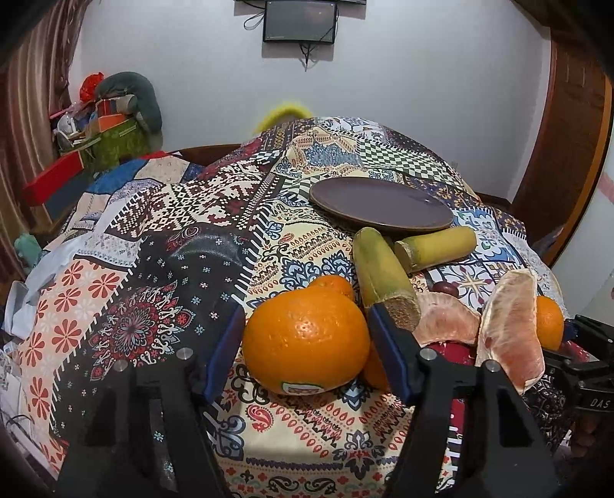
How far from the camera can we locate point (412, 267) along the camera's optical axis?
206 mm

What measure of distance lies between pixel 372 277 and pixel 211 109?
4.999ft

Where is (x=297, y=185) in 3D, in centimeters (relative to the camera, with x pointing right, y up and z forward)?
(-1.4, 8.8, 32.6)

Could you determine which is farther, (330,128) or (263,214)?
(330,128)

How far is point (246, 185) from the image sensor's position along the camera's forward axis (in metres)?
0.296

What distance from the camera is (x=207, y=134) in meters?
1.320

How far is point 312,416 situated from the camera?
4.19 inches

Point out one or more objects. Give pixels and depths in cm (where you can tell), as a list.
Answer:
- stickered orange (306, 337): 9.5 cm
- tablecloth (161, 245): 20.4 cm
- plate (380, 205): 30.5 cm
- pomelo segments (512, 329)

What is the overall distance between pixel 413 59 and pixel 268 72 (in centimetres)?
90.3

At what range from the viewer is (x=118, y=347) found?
0.117 m

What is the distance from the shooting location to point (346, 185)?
1.134ft

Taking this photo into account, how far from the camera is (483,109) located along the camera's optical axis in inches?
45.72

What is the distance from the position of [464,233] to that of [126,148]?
1.606 m

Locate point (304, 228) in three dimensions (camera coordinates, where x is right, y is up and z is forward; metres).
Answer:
(-0.003, 0.019, 0.241)

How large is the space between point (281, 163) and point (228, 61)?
1.199 metres

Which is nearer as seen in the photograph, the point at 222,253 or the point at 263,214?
the point at 222,253

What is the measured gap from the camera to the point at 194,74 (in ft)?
3.373

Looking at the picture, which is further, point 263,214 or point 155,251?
point 263,214
